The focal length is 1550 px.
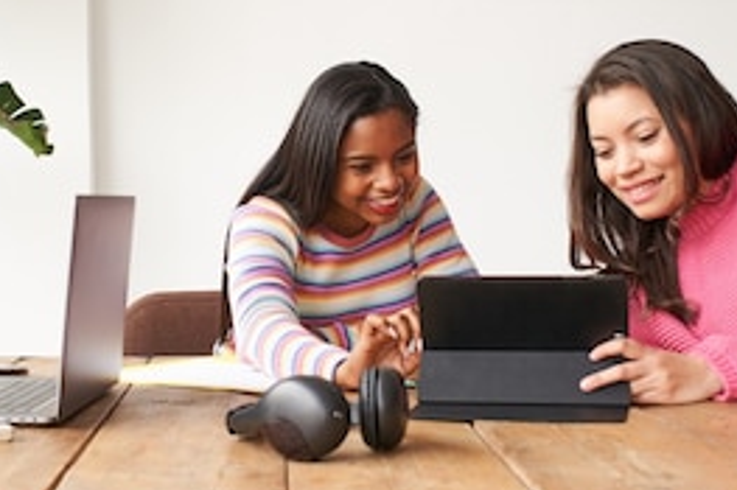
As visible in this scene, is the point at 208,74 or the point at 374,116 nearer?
the point at 374,116

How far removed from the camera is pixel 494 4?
13.1ft

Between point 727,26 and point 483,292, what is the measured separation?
8.56 feet

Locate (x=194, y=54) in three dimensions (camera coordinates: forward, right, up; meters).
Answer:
(3.92, -0.44, 0.49)

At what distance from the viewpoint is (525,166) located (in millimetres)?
4018

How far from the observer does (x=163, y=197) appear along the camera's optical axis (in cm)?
393

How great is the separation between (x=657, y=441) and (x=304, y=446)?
13.8 inches

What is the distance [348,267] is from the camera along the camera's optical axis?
2.41 m

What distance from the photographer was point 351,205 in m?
2.34

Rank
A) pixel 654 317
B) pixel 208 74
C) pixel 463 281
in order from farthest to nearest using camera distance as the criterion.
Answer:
pixel 208 74 > pixel 654 317 > pixel 463 281

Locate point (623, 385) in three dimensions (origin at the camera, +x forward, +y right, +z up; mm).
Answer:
(1679, 270, -147)

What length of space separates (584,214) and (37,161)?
192cm

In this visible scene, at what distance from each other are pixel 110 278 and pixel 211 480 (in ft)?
1.91

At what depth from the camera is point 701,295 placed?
213 centimetres

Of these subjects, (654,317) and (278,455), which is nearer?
(278,455)

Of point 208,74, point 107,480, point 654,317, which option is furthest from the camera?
point 208,74

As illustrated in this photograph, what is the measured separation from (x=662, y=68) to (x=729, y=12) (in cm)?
201

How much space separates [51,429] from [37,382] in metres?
0.44

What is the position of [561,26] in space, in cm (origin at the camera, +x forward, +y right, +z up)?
(400, 50, 56)

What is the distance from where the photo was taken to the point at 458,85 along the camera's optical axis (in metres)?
3.99

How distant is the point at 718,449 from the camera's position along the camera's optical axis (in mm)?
1453

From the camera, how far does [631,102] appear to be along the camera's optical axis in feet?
7.03

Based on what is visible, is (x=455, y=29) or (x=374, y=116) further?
(x=455, y=29)
